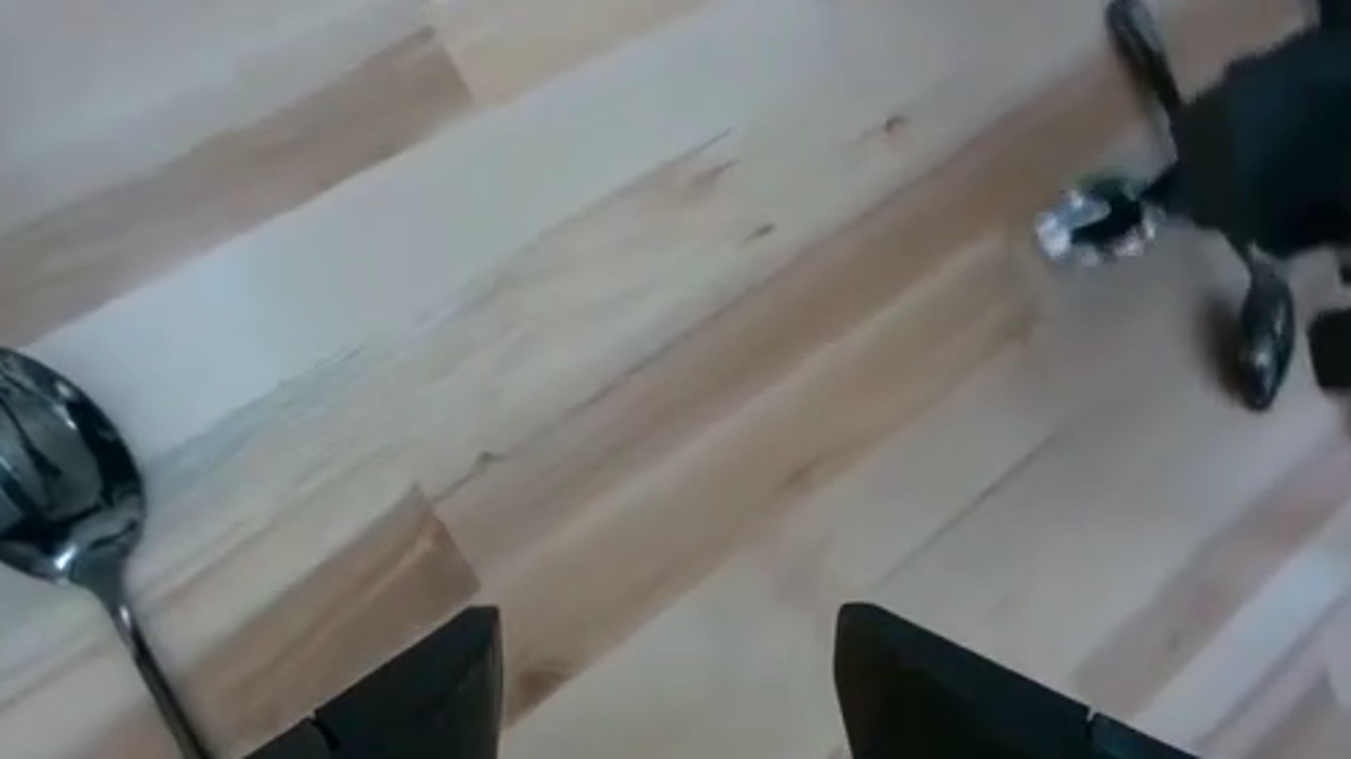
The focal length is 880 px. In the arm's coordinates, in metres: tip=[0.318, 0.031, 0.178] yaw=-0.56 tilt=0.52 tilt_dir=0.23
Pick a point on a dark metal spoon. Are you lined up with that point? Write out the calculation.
Dark metal spoon: at (33, 474)
Going straight down, the gripper lands at: (407, 561)
Offset right in the image ≈ -0.099 m
Offset up in the image ≈ 0.025 m
Image right, in the arm's axes = (cos(yaw), sin(yaw)) = (cos(-0.56), sin(-0.56)) = (0.847, -0.531)
Image up, in the arm's axes = (-sin(yaw), cos(yaw)) = (0.531, 0.847)
Move = offset right × image right + offset up × image up = -0.099 × (0.847, -0.531) + 0.025 × (0.531, 0.847) = (-0.071, 0.074) m
Target = tip + move = (0.318, 0.031) + (-0.071, 0.074) = (0.247, 0.105) m
Distance to move = √((-0.071)² + 0.074²) = 0.103 m
Lined up (within 0.02 m)? 0.103 ≥ 0.02, so no
